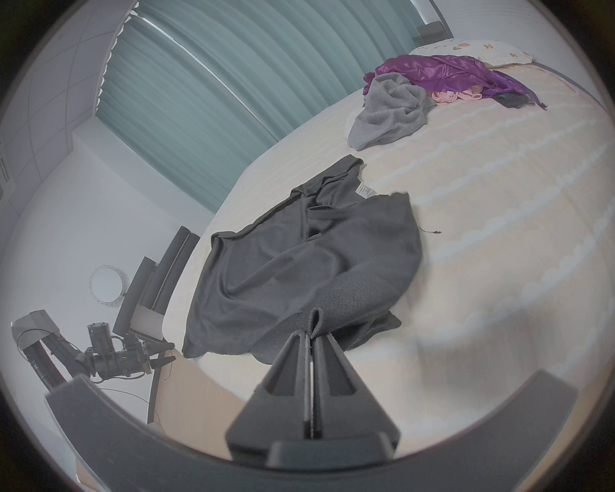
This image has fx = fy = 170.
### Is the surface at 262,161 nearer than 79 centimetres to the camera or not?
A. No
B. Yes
A

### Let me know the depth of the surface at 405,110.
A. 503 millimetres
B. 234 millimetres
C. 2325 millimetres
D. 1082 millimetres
B

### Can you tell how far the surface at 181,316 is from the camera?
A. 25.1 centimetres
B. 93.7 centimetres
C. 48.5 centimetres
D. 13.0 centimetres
C

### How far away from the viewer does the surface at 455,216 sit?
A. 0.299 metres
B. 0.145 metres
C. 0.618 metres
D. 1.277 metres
B

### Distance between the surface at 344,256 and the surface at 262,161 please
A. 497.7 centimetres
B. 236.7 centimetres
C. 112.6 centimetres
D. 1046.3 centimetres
C

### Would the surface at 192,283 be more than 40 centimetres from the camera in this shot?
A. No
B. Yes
B

